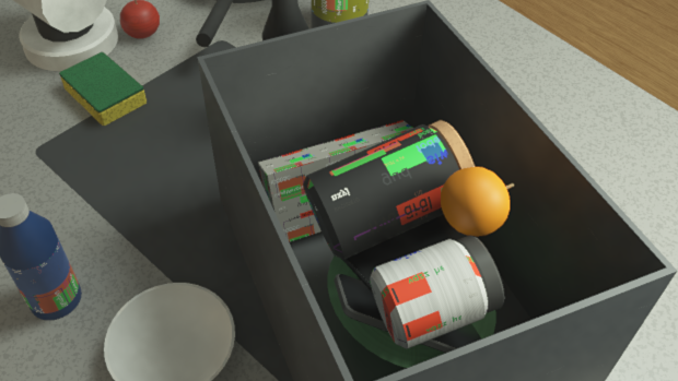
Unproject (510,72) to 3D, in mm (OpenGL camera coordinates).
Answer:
(249, 172, -1012)

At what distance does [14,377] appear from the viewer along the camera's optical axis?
2.255 feet

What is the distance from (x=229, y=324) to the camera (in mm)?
702

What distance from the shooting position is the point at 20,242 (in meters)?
0.640

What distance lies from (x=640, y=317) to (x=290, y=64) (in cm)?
40.6

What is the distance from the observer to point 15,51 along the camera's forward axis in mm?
1029

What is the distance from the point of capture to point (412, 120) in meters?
0.872

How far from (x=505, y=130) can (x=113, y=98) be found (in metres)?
0.529

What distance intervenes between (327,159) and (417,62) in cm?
16.2

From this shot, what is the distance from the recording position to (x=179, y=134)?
3.006ft

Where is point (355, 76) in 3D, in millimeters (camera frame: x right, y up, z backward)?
(19, 129, -780)

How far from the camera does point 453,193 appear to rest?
591 millimetres

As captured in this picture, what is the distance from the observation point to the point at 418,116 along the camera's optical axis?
85.3cm
